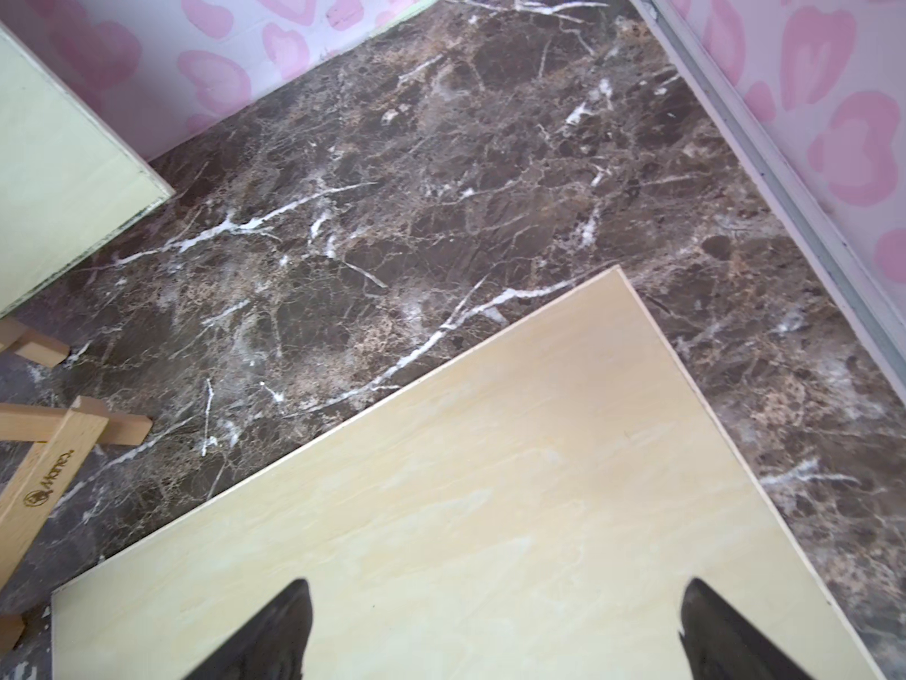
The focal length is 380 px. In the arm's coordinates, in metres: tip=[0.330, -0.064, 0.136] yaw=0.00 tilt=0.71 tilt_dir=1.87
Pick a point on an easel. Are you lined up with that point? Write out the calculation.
Easel: at (64, 433)
Where the gripper would land if lowered vertically: (550, 486)
Error right in the image ≈ -0.304 m
Error up in the image ≈ 0.024 m
Image right, in the arm's axes = (cos(yaw), sin(yaw)) = (cos(0.00), sin(0.00)) = (1.000, 0.000)
Image up, in the arm's axes = (-sin(yaw), cos(yaw)) = (0.000, 1.000)
Move = error right × image right + error up × image up = -0.304 × (1.000, 0.000) + 0.024 × (0.000, 1.000) = (-0.304, 0.024) m
Target = tip + move = (0.330, -0.064) + (-0.304, 0.024) = (0.026, -0.040) m
Distance to move = √((-0.304)² + 0.024²) = 0.305 m
Lined up (within 0.02 m)? 0.305 ≥ 0.02, so no
